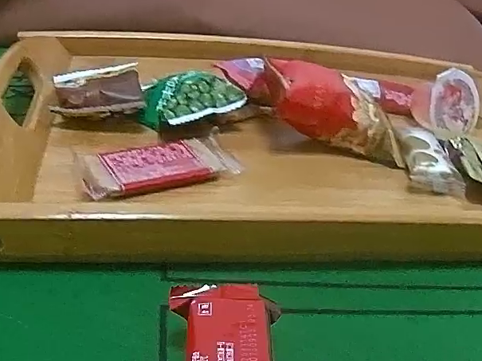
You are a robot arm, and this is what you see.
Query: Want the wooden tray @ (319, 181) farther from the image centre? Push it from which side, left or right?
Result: left
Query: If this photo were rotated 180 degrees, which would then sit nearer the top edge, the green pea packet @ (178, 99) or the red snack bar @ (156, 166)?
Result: the red snack bar
